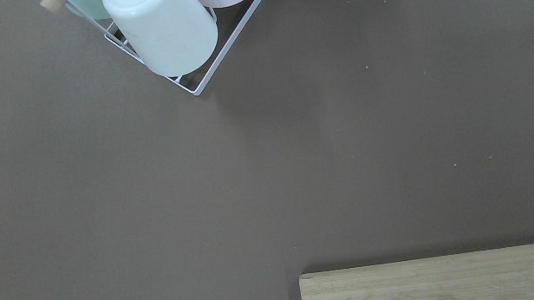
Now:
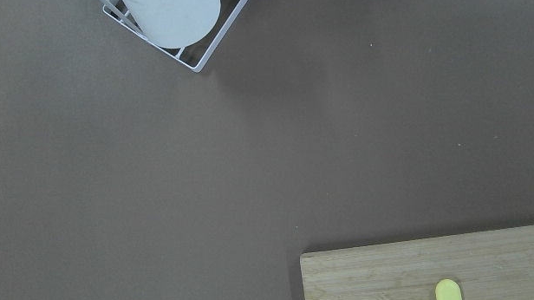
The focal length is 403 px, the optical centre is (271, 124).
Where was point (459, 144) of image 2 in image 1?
[455, 164]
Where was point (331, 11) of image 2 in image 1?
[327, 34]
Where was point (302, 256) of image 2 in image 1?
[301, 277]
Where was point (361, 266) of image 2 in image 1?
[360, 287]
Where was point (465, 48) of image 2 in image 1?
[460, 69]
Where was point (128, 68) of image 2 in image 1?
[130, 93]
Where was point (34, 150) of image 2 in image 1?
[38, 174]
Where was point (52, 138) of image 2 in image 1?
[56, 161]
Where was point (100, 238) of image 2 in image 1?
[104, 260]
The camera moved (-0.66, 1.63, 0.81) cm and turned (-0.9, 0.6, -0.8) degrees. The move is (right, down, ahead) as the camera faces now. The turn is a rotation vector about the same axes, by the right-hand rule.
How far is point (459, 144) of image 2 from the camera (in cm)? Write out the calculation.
Match in image 1: (455, 164)
Lens distortion: small
With the camera's turn undone = (455, 164) rotated by (0.9, -0.6, 0.8) degrees = (449, 160)
Disparity in y = 160 - 144 = 16 px
Pixels from centre = 160 - 124 = 36 px
Depth = (focal length * move down - pixels from centre * move ahead) / disparity = (403 * 1.63 - 36 * 0.81) / 16 = (656.89 - 29.16) / 16 = 627.73 / 16 = 39.2 cm
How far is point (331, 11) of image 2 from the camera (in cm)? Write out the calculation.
Match in image 1: (327, 34)
Lens distortion: small
With the camera's turn undone = (327, 34) rotated by (0.9, -0.6, 0.8) degrees = (324, 28)
Disparity in y = 28 - 11 = 17 px
Pixels from centre = 28 - 124 = -96 px
Depth = (focal length * move down - pixels from centre * move ahead) / disparity = (403 * 1.63 - (-96) * 0.81) / 17 = (656.89 - (-77.76)) / 17 = 734.65 / 17 = 43.2 cm
